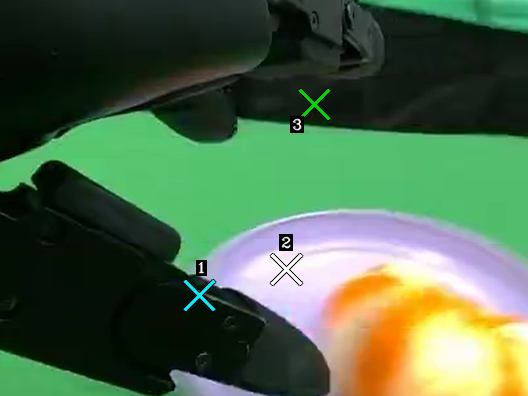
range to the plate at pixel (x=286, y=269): 297 millimetres
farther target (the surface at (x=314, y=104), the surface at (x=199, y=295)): the surface at (x=314, y=104)
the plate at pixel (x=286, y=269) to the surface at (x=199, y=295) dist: 199 millimetres
